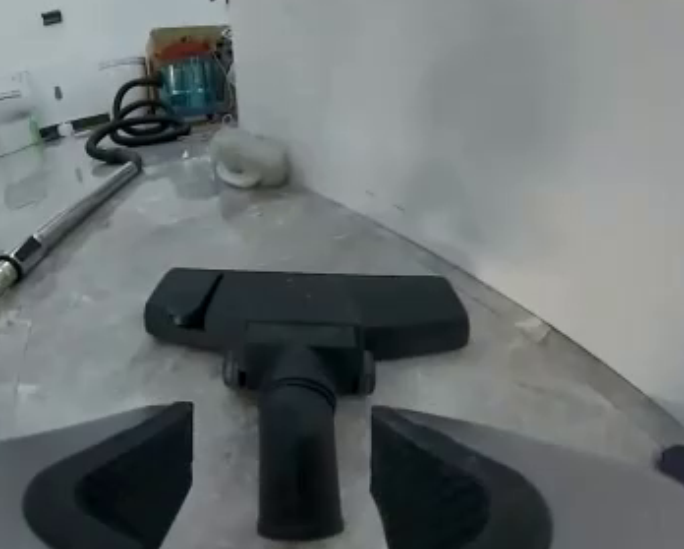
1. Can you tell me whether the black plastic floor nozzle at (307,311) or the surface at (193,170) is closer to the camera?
black plastic floor nozzle at (307,311)
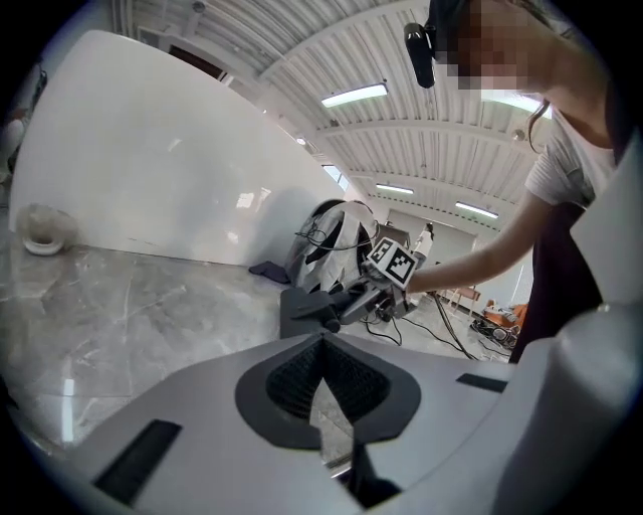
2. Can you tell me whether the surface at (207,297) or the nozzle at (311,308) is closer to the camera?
nozzle at (311,308)
